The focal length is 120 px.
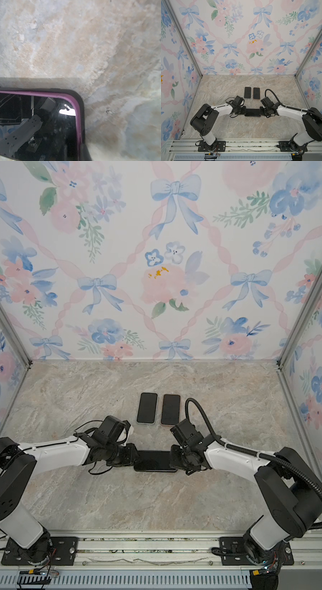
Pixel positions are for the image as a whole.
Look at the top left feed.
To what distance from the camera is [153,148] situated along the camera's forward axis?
0.299 feet

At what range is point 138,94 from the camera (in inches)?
3.44

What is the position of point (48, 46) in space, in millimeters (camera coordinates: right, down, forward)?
(-28, -27, 100)

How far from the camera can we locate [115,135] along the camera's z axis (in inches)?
3.84

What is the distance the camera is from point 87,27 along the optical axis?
0.291ft

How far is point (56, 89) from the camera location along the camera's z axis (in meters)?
0.104

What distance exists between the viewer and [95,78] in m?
0.094

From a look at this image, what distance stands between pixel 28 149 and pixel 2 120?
3.8 cm

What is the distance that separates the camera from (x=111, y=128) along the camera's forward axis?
0.097m

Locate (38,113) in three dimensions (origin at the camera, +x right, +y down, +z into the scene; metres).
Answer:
(-0.038, 0.028, 0.102)

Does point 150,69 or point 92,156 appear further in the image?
point 92,156

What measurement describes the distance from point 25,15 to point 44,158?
123 mm

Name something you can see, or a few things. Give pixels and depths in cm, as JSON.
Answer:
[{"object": "black phone case", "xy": [82, 105], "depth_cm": 9.8}]

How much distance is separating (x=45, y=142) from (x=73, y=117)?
4.0 cm

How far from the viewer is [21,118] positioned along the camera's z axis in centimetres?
10.8

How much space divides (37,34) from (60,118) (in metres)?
0.070

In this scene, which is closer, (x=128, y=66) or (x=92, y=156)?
(x=128, y=66)
